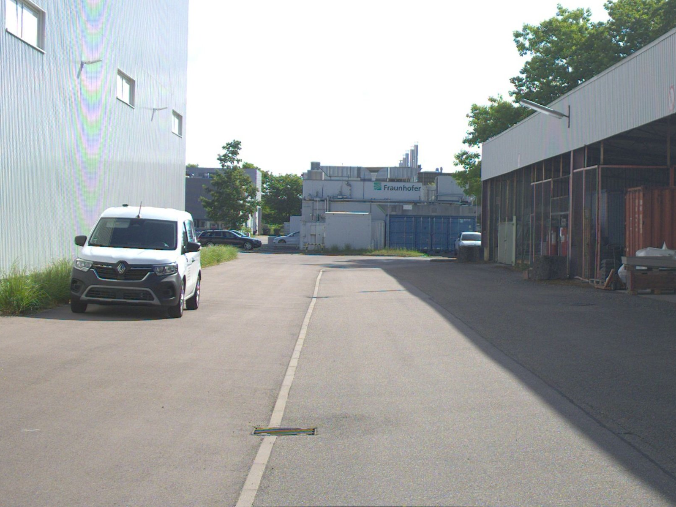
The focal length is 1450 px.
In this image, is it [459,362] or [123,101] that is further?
[123,101]

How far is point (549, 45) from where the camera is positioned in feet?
261

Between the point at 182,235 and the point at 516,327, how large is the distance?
6479 millimetres

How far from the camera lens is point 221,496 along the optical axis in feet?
28.3

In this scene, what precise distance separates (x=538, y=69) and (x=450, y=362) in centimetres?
6294

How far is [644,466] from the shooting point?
9.29 m

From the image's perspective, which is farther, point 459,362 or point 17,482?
point 459,362

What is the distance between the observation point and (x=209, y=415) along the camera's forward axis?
12.2 meters

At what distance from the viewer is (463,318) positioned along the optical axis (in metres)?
24.7

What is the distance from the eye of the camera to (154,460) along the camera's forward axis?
9826mm

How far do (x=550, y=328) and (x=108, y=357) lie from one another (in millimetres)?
7934

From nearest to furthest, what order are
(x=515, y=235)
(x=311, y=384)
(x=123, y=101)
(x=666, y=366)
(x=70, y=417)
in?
(x=70, y=417) < (x=311, y=384) < (x=666, y=366) < (x=123, y=101) < (x=515, y=235)

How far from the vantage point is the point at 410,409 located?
1271 cm

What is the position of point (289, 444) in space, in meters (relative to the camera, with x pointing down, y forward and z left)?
(1.42, 10.87, 0.36)

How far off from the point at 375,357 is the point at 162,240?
8566 mm

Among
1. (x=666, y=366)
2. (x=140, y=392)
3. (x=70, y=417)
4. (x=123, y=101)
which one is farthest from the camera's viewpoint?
(x=123, y=101)

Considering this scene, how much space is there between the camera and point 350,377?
50.7ft

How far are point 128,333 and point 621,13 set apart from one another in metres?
60.3

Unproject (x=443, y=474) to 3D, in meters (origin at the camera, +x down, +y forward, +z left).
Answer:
(1.41, 9.28, -0.68)

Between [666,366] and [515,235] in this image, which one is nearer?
[666,366]

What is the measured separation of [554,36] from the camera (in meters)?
79.2

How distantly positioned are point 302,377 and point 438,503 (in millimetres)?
7400

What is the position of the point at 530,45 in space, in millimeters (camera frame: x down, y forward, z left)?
(-11334, 79420, -10617)
